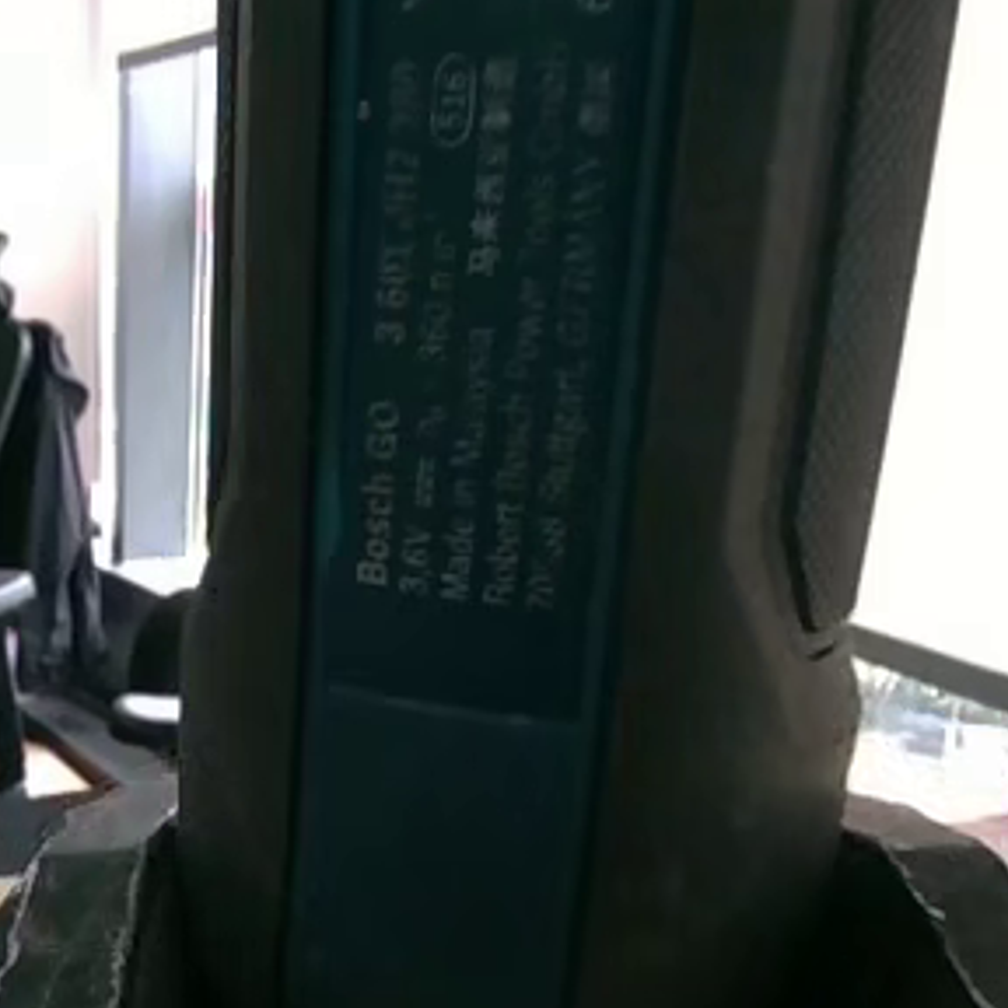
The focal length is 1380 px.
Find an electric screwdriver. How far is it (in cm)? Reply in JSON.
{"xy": [582, 99], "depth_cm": 5.8}
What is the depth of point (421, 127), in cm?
6.0
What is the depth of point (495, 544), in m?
0.063
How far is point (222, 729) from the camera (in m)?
0.072
